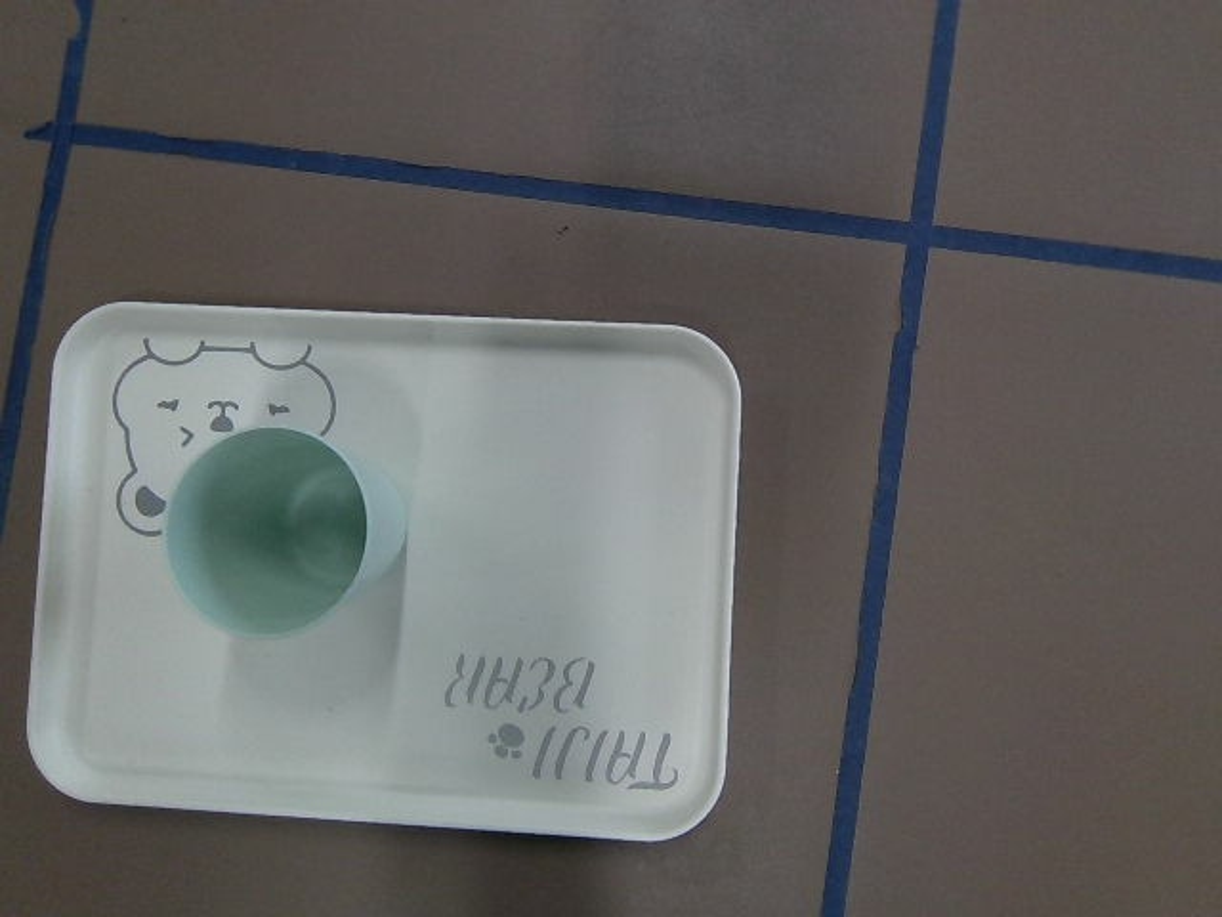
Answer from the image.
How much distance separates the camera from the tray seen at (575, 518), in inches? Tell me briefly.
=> From where the picture was taken, the tray seen at (575, 518) is about 15.5 inches away.
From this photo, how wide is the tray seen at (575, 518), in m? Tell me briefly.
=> The breadth of the tray seen at (575, 518) is about 0.312 meters.
